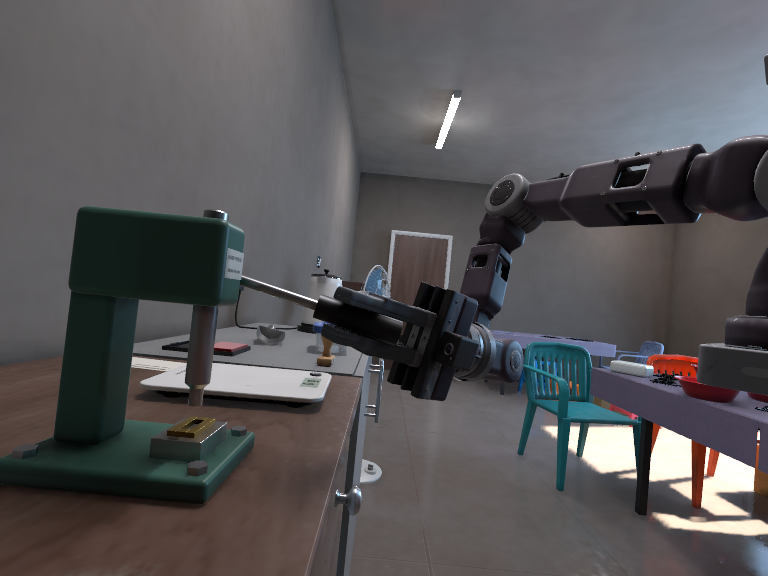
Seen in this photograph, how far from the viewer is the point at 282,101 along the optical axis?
1749mm

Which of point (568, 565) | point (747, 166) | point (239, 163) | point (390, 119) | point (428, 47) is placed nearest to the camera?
point (747, 166)

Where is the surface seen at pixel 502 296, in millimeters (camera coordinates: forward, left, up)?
(567, -169, -12)

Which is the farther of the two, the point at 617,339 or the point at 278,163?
the point at 617,339

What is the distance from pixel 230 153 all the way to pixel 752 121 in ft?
14.83

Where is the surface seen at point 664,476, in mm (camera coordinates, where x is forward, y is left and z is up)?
(2686, -1893, -1272)

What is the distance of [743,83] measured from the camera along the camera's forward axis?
301.7cm

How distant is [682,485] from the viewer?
256.0 centimetres

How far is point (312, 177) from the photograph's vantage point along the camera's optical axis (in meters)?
2.54

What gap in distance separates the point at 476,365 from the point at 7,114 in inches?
27.15

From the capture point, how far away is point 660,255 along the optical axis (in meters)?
5.96

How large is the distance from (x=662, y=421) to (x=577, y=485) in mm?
1005

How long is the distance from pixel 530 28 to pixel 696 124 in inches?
85.80

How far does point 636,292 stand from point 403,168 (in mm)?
3921

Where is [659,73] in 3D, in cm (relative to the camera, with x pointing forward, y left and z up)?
(299.6, -207.4, 161.5)

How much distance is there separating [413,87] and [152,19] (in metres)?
3.06

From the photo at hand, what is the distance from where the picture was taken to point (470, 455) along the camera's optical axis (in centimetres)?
272.5

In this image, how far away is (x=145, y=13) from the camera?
791 millimetres

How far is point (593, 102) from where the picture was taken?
347.9 centimetres

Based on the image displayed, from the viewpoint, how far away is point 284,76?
174.3 cm

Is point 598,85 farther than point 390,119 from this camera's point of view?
No

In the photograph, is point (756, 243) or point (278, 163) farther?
point (756, 243)

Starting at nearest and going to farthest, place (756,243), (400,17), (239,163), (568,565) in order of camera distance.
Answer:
(239,163) < (568,565) < (400,17) < (756,243)
